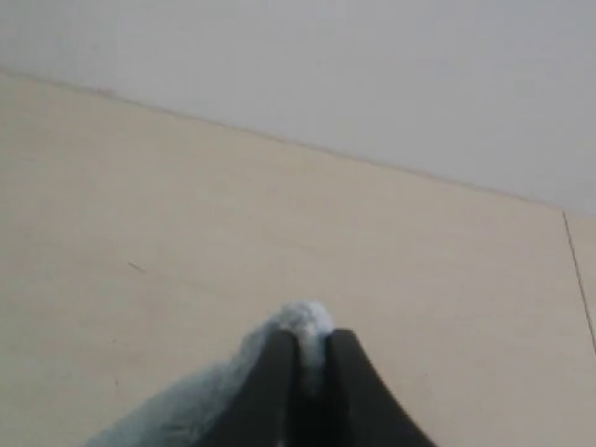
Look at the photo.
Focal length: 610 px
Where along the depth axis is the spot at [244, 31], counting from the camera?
64.4cm
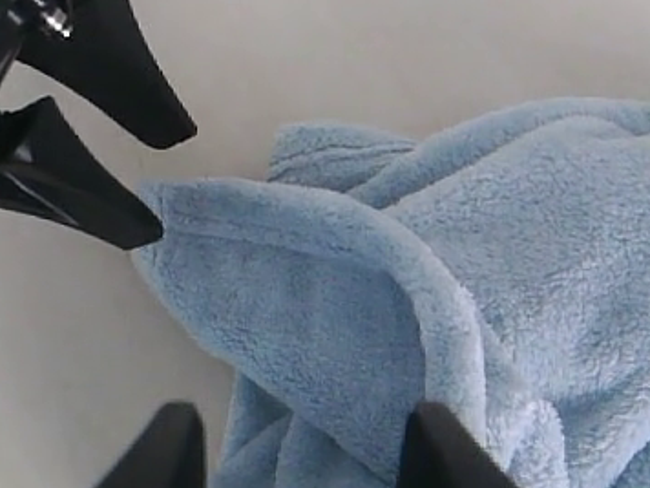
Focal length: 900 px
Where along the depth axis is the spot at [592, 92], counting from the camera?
38.2cm
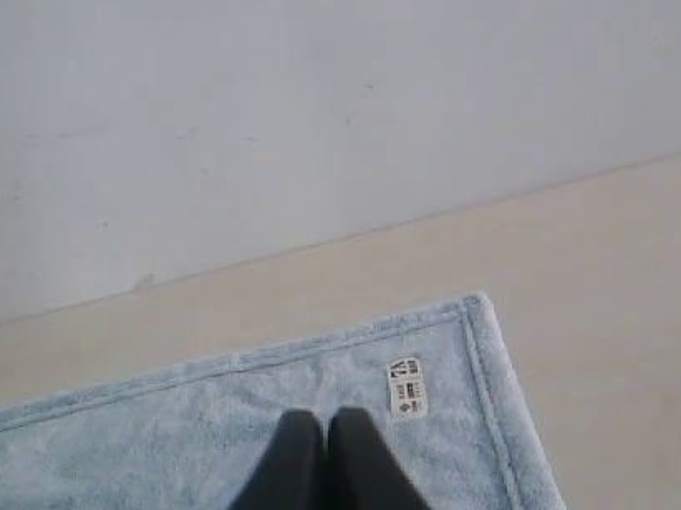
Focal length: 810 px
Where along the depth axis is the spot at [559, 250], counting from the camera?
59.2cm
